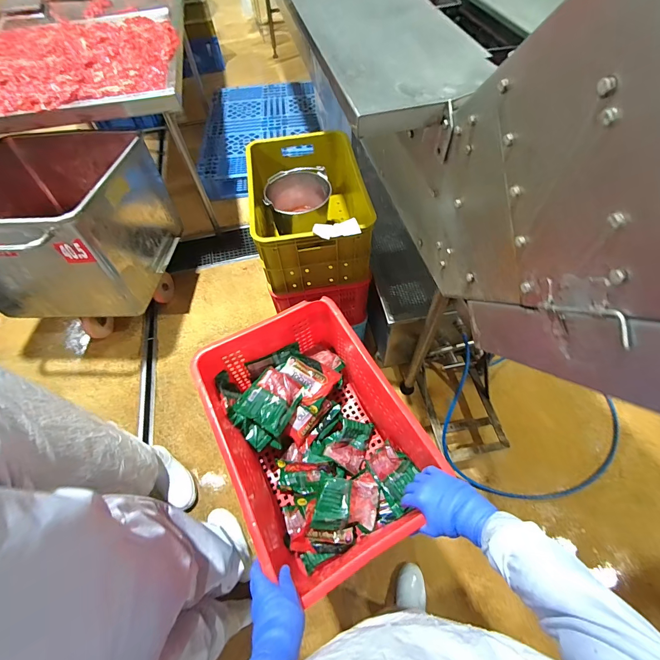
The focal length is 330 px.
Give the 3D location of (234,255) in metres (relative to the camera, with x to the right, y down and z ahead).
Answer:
(-0.570, -0.445, 2.001)

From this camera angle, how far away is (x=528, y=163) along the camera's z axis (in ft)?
1.45

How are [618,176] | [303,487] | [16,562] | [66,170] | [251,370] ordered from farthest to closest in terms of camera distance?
1. [66,170]
2. [251,370]
3. [303,487]
4. [618,176]
5. [16,562]

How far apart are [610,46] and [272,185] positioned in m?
1.01

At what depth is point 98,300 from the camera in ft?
4.26

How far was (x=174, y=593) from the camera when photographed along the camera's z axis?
540 millimetres

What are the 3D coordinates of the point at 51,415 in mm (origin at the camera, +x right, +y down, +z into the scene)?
(-689, 212, 827)

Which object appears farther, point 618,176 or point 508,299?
point 508,299

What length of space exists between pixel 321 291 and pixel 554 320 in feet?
2.55

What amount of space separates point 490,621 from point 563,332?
3.546ft

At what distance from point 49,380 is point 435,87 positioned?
1803 millimetres

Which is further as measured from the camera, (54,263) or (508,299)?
(54,263)

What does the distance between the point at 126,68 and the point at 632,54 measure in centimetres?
167.4

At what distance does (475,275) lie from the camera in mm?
633

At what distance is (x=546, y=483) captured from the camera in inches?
49.82

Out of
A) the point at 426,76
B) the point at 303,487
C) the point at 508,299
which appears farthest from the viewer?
the point at 303,487

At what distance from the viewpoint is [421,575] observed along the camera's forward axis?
1096mm

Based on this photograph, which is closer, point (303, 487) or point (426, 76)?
point (426, 76)

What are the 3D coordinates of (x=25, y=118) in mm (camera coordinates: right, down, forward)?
(-1110, -769, 1215)

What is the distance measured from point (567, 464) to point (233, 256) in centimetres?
190.4

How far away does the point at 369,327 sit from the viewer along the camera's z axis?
1513 millimetres

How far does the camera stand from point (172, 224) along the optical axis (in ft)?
5.33

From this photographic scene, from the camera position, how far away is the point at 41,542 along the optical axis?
29.8 centimetres
